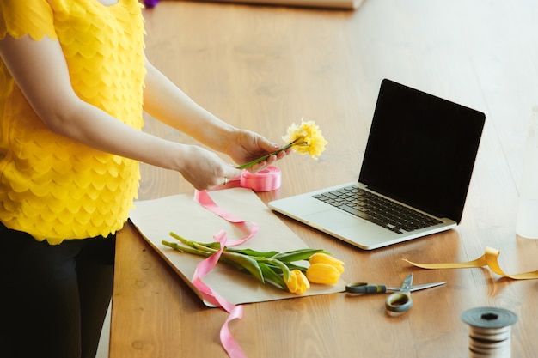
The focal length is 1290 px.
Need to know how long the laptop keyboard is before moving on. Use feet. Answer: 0.8 ft
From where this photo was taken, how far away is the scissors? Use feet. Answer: 7.5 ft
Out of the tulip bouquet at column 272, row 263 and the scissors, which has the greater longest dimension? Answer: the tulip bouquet
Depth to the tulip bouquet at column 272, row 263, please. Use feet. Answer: 7.8 ft
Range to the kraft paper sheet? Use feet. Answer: 8.3 ft
